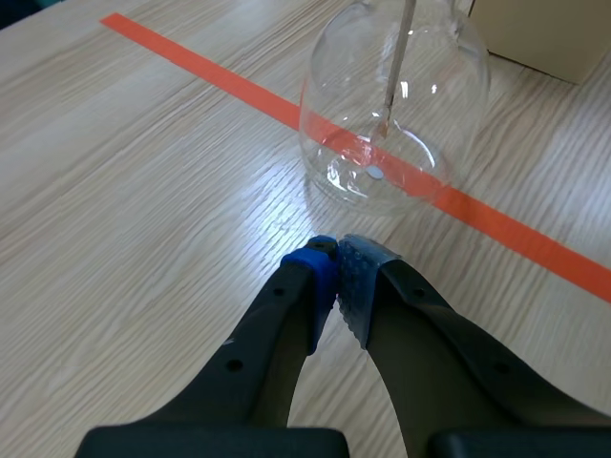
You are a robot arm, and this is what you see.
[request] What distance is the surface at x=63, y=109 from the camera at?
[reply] 27.5 cm
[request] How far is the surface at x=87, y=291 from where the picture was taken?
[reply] 19.8 cm
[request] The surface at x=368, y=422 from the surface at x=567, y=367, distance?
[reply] 9.7 cm
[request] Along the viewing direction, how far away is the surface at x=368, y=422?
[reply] 16.3 cm
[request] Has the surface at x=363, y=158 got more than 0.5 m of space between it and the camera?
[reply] no
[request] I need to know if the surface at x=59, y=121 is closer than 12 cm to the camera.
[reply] no
